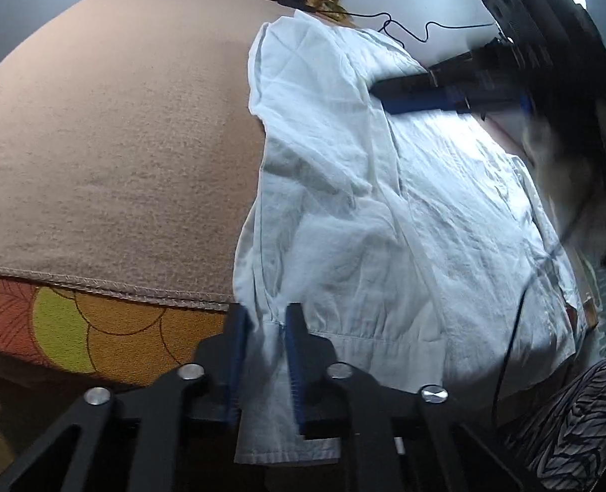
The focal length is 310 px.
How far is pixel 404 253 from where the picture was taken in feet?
0.553

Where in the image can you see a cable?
(409, 32)

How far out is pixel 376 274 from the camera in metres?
0.155

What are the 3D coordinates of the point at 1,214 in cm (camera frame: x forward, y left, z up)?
(9.3, 14.3, 1.3)

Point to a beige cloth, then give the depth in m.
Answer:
(95, 141), 0.137 m

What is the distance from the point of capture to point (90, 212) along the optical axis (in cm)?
11.8

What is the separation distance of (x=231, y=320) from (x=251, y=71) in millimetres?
204

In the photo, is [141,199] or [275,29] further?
[275,29]

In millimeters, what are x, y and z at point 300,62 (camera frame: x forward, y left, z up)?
(241, -2, 163)

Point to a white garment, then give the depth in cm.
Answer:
[396, 211], 18.8 cm

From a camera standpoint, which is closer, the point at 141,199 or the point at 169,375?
the point at 169,375

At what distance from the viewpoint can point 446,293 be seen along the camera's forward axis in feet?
0.603

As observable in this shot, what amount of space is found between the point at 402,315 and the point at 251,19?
383 millimetres

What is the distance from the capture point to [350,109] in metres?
0.230

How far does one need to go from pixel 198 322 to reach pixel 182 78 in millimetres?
182

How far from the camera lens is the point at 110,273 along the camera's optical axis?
0.111 m

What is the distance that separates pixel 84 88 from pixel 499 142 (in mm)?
769

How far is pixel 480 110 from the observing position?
0.159 metres

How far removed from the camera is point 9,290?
3.36 inches

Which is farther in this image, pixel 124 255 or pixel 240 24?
pixel 240 24
